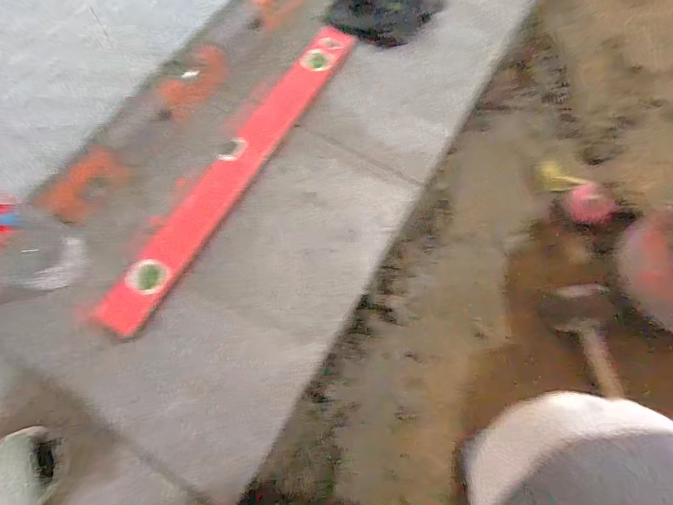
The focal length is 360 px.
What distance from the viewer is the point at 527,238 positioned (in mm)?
591

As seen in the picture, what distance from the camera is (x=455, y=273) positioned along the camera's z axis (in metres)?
0.555

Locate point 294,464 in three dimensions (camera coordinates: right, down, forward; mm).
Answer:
(-52, 265, 445)

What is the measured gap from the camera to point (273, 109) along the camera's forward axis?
0.593 meters

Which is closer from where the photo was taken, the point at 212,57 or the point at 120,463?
the point at 120,463

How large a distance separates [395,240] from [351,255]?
73mm

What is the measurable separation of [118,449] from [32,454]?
0.355ft

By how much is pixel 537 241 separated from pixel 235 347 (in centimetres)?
50.3

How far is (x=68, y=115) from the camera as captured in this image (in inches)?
21.75

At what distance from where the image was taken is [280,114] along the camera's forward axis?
0.591 meters

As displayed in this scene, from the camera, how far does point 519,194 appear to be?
624 mm

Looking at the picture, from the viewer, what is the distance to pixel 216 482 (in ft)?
1.382

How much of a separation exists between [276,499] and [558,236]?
0.574 metres

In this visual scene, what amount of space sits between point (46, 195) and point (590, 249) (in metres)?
0.828

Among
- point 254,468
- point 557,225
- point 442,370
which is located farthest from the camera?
point 557,225

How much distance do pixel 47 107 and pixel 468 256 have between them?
670 millimetres

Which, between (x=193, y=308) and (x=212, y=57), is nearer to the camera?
(x=193, y=308)

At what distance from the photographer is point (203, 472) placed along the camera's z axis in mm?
419

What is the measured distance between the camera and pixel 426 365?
1.735 feet

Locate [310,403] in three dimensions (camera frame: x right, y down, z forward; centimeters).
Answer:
(-3.5, 19.9, 46.9)

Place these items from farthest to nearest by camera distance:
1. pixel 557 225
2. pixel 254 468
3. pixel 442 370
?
pixel 557 225
pixel 442 370
pixel 254 468

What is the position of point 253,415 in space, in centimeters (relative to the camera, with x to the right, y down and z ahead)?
(-10.4, 20.4, 44.5)

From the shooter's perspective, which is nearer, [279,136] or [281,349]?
[281,349]
